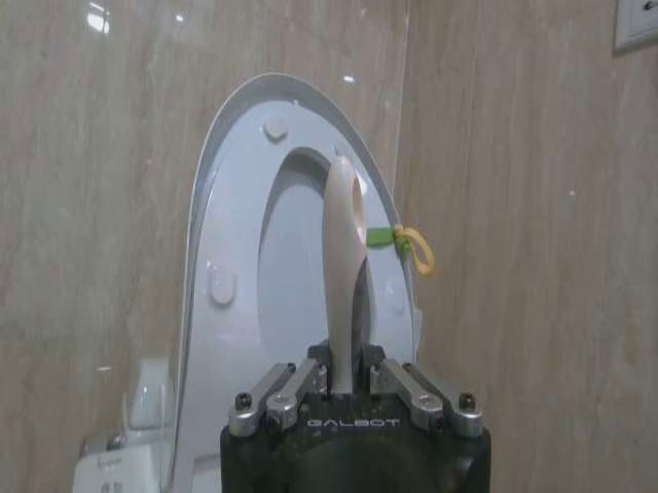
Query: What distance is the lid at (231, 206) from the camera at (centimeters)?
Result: about 42 centimeters
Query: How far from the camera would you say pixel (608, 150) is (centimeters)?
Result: about 59 centimeters
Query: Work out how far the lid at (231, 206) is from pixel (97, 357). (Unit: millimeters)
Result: about 332 millimeters
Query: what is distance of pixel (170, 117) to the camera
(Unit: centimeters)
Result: about 61 centimeters
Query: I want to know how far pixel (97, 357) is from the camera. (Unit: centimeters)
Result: about 54 centimeters
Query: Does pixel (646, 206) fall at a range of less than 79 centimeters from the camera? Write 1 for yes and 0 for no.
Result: 1
